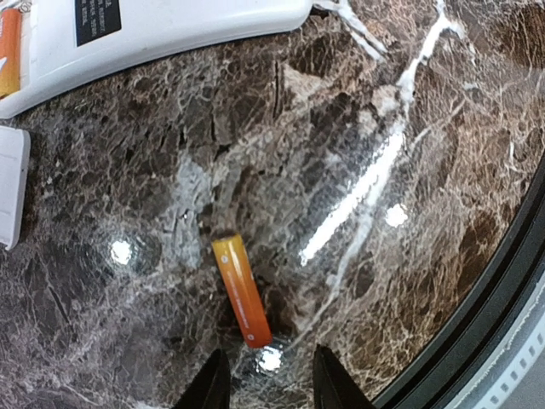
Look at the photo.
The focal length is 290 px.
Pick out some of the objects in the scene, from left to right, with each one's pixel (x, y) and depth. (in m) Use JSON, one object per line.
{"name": "white plastic object", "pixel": [53, 62], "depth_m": 0.073}
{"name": "orange plastic piece", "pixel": [231, 256], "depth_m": 0.094}

